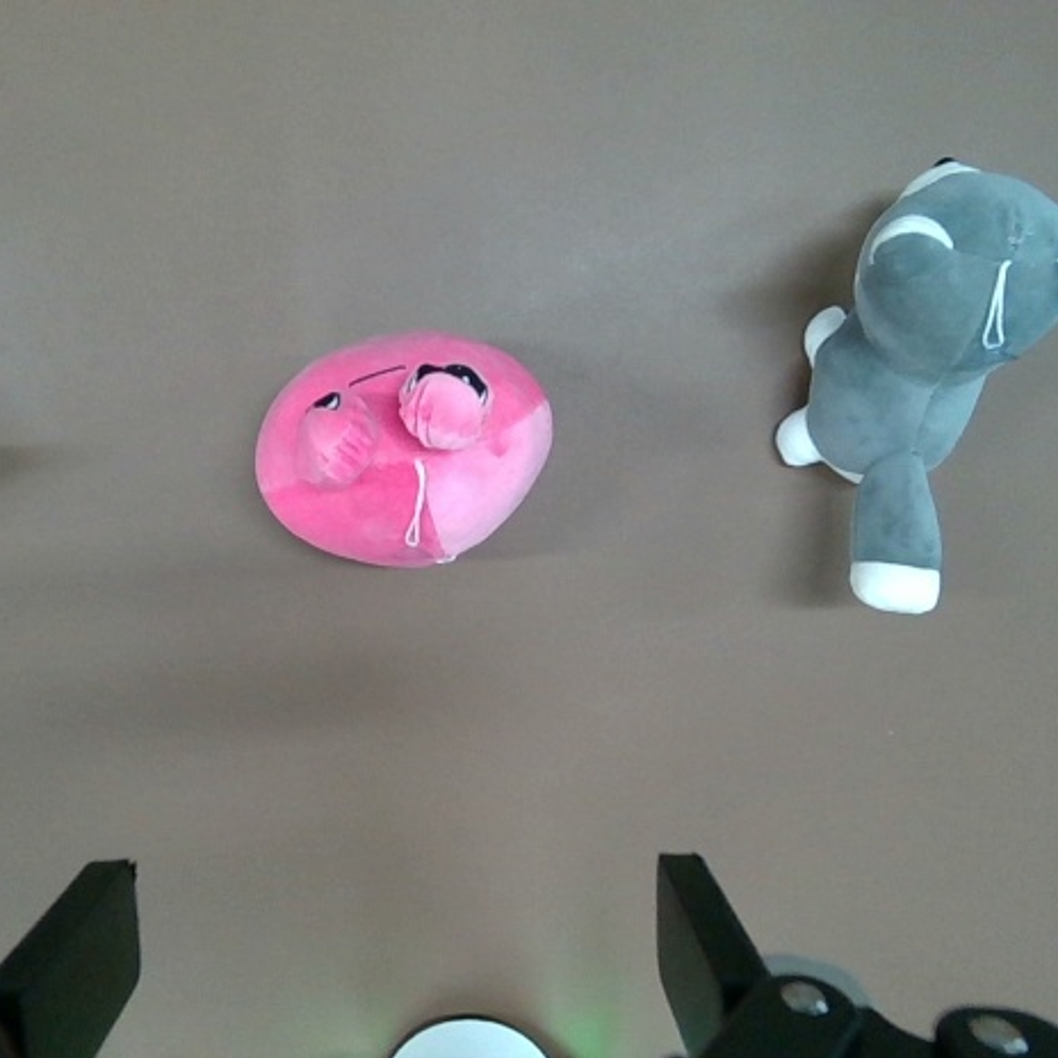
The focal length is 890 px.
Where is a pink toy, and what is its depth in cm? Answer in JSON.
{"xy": [409, 443], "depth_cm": 48.4}
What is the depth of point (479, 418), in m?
0.47
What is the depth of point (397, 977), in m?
0.72
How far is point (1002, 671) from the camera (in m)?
0.67
